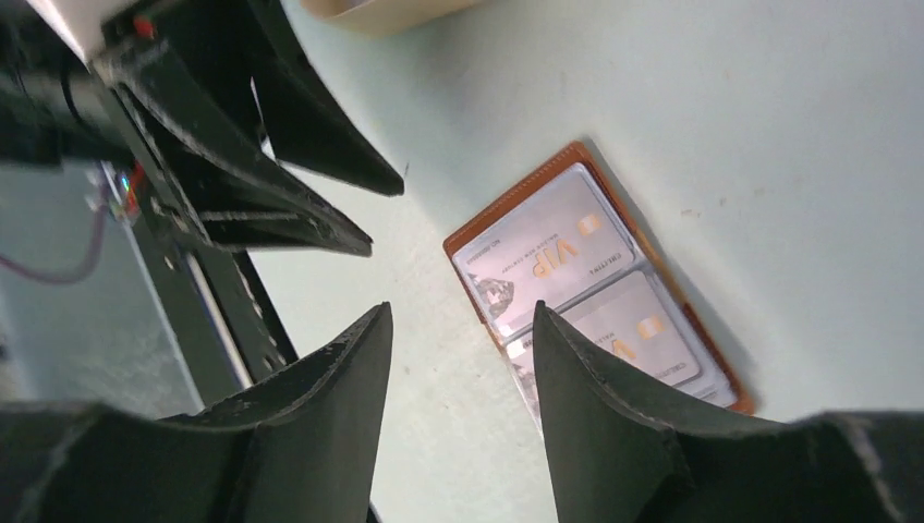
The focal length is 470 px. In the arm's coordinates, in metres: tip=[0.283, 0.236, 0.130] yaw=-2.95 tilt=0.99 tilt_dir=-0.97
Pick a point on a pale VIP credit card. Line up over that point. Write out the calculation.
Pale VIP credit card: pixel (556, 245)
Where the gripper would land: (570, 291)
Error right in the picture ≈ -0.009 m
Error up in the picture ≈ 0.024 m
Picture right, in the arm's axes = (cos(yaw), sin(yaw)) = (cos(-2.95), sin(-2.95)) = (-0.982, -0.190)
Picture up, in the arm's axes = (-sin(yaw), cos(yaw)) = (0.190, -0.982)
Move = error right × picture right + error up × picture up = -0.009 × (-0.982, -0.190) + 0.024 × (0.190, -0.982) = (0.013, -0.022) m
Goal = tip + move = (0.283, 0.236) + (0.013, -0.022) = (0.296, 0.214) m
Distance to move = √(0.013² + (-0.022)²) = 0.026 m
Already lined up (within 0.02 m)? 0.026 ≥ 0.02, so no
